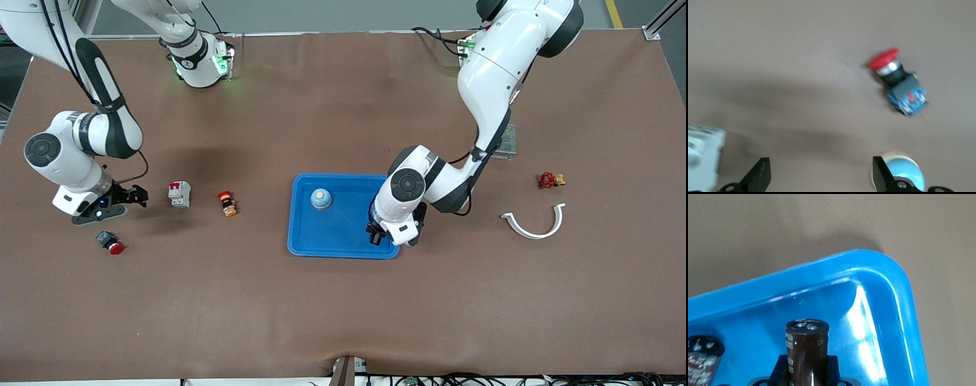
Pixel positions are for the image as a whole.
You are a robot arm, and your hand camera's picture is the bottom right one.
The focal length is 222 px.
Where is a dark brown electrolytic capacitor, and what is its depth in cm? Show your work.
Pixel: (806, 347)
Endpoints: (788, 368), (826, 368)
Span in pixels = 826 − 788 = 38 px
True span ≈ 2.5 cm
Depth = focal length × true span ÷ span in pixels = 222 × 2.5 ÷ 38 = 14.6 cm
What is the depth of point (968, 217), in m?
0.167
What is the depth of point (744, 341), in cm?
18.1
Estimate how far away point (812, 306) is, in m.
0.176
